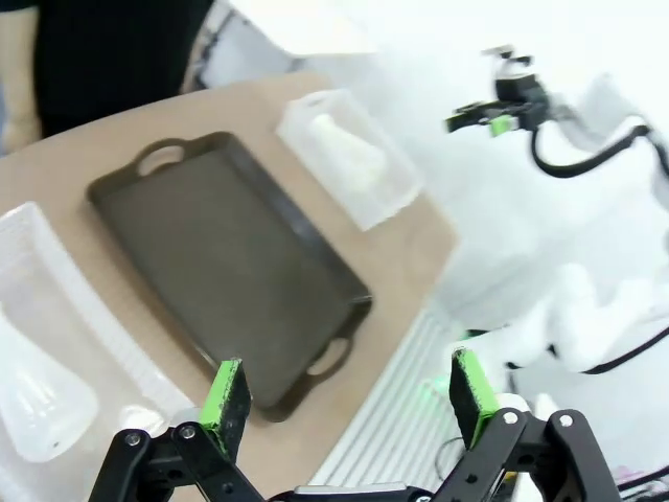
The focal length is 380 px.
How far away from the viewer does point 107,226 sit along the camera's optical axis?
418mm

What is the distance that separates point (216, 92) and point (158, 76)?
13.0 cm

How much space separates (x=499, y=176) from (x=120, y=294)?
4.672ft

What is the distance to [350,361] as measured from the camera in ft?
1.837

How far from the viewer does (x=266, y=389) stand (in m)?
0.454

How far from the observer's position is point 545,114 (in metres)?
0.524

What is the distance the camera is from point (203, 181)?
21.80 inches

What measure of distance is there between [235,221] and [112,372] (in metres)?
0.288

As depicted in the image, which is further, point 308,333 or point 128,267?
point 308,333

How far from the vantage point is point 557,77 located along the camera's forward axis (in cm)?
108.4

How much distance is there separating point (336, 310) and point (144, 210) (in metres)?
0.322

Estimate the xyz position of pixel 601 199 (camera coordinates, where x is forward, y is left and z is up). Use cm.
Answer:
(123.1, -106.2, 22.7)

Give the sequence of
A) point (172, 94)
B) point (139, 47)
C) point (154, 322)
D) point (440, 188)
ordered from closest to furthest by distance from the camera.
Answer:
point (154, 322) → point (139, 47) → point (172, 94) → point (440, 188)

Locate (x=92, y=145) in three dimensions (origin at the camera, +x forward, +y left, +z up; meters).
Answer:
(0.466, 0.359, 0.164)

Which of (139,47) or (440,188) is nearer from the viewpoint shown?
(139,47)

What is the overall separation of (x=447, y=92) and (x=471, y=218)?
0.550 m

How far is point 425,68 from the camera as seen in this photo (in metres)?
1.323

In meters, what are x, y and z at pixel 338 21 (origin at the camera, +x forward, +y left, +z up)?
(1.253, -0.015, 0.894)

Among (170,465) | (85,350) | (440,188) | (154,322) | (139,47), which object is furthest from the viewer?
(440,188)

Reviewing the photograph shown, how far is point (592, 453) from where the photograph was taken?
71 millimetres

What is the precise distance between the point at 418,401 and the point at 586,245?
1.107 m

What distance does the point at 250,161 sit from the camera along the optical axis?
599 millimetres
